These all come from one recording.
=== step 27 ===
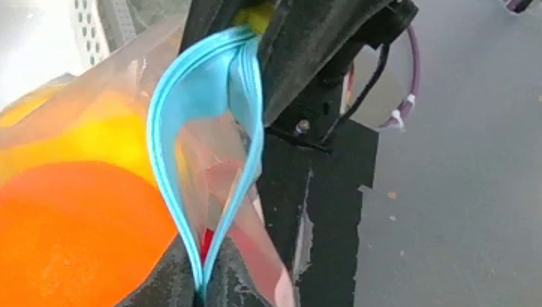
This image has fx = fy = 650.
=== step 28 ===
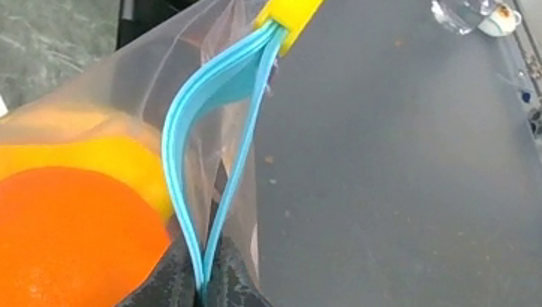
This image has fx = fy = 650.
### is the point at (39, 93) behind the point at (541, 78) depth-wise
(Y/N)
N.

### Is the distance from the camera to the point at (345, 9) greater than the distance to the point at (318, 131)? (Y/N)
Y.

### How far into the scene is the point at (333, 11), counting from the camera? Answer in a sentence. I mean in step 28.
The depth of the point at (333, 11) is 0.768 m.

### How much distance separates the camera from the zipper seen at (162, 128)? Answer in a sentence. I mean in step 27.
The estimated depth of the zipper seen at (162, 128) from the camera is 0.111 m.

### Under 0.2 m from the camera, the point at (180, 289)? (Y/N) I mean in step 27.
Y.

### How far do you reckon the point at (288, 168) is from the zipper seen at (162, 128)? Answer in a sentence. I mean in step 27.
In the real scene, the point at (288, 168) and the zipper seen at (162, 128) are separated by 0.437 m, point to point.

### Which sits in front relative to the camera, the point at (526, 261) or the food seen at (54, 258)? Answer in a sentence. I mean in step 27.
Comparing the point at (526, 261) and the food seen at (54, 258), the smaller distance from the camera belongs to the food seen at (54, 258).

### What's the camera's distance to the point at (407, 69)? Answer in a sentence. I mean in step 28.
The photo places the point at (407, 69) at a depth of 0.762 m.

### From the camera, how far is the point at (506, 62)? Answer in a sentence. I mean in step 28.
The camera depth at the point at (506, 62) is 0.872 m.

